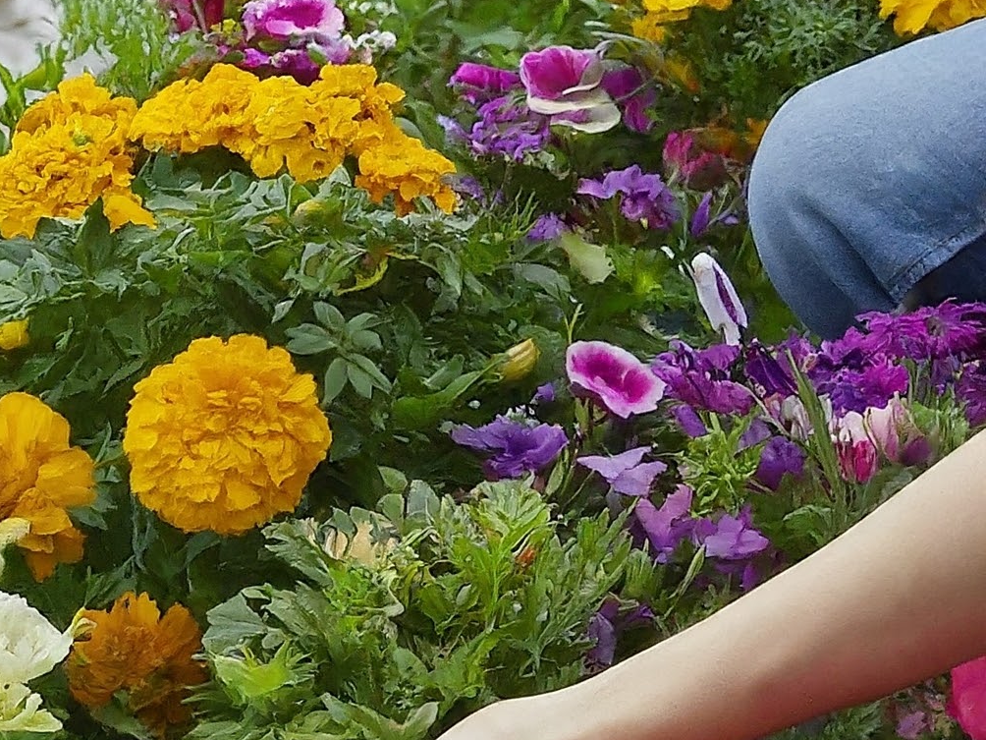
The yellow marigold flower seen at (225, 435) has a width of 7.6cm.
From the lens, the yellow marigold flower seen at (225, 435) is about 108.7cm away.
